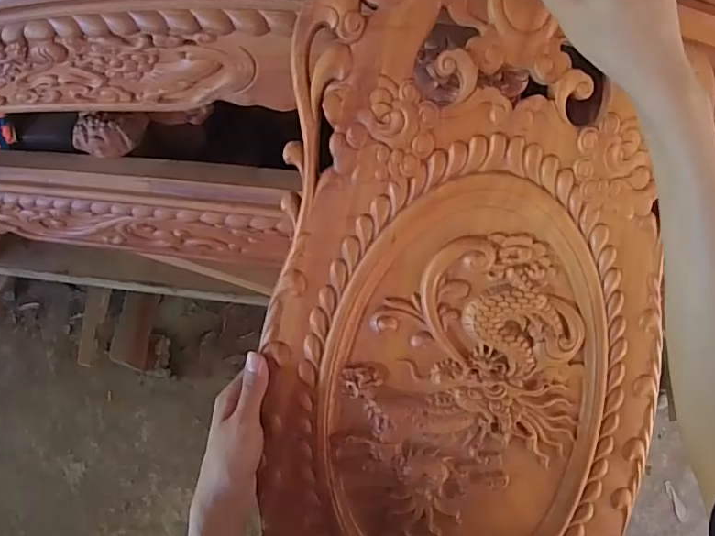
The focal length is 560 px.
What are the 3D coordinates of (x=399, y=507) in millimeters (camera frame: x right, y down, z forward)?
(33, 225, 496)

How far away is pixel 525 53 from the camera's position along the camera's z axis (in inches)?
16.06

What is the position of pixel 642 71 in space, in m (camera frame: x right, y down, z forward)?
(0.160, -0.116, 0.279)

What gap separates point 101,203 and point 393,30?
27.67 inches

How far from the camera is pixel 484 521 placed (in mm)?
497

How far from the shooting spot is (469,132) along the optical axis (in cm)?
42.7

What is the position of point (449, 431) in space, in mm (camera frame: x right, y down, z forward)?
(81, 150, 497)

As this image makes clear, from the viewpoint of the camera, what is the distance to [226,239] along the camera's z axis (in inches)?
37.50

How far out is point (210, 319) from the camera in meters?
1.72

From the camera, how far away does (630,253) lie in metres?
0.45

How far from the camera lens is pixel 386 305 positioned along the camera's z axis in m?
0.48

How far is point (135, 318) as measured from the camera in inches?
59.89

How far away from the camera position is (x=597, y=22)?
0.921ft
